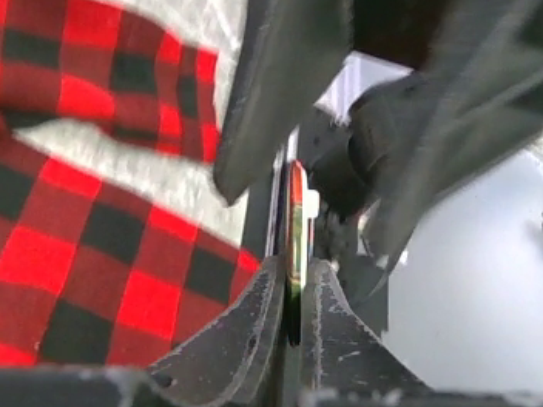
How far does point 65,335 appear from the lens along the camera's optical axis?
371 mm

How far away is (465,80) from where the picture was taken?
0.431ft

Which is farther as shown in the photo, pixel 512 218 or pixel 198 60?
pixel 512 218

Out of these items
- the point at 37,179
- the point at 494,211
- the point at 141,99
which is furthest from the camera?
the point at 494,211

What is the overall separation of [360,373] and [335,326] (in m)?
0.020

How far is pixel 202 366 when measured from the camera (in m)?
0.083

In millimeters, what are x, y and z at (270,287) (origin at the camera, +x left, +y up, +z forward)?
(0, -17, 120)

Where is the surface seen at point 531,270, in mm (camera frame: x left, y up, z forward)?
(-335, -87, 751)

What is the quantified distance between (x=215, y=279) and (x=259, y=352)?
0.370 metres

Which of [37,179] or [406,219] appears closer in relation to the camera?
[406,219]

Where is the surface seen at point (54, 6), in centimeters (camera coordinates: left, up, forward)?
(15.9, 14.5, 45.8)

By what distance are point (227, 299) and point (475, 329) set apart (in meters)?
0.306

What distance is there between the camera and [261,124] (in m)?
0.169

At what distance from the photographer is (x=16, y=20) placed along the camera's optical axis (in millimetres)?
443

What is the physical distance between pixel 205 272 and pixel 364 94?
186mm

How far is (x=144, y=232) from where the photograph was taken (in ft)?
1.433

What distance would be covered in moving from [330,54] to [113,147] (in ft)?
0.979

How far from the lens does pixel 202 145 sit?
0.501 meters

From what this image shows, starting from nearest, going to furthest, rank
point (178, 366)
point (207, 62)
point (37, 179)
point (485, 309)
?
point (178, 366)
point (37, 179)
point (207, 62)
point (485, 309)

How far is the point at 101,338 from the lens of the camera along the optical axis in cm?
38.4

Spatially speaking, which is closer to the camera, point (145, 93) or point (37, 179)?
point (37, 179)

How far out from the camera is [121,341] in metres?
0.390

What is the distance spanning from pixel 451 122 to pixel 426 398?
0.114 metres
